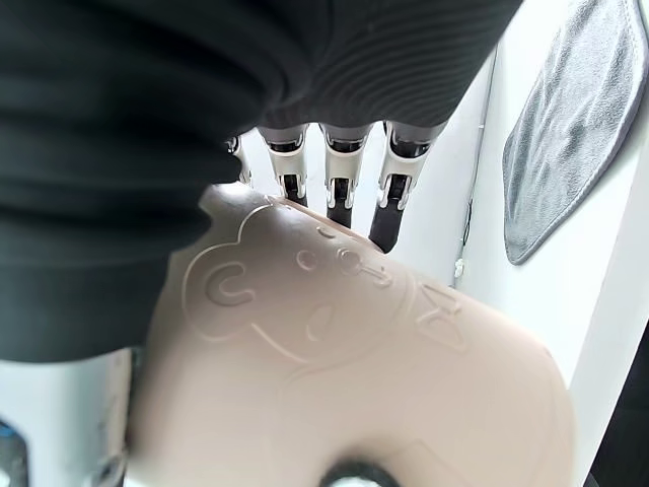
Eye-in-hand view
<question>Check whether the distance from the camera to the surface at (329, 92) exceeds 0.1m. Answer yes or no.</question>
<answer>no</answer>
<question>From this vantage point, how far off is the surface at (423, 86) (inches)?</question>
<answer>Roughly 2.9in.</answer>
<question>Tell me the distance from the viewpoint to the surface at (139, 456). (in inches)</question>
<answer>It's about 2.6in away.</answer>
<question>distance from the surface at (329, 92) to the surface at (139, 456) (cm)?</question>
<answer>approx 9.0cm</answer>
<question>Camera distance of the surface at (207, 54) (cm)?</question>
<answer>Maybe 4.7cm.</answer>
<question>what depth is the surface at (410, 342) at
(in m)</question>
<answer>Roughly 0.076m from the viewpoint.</answer>
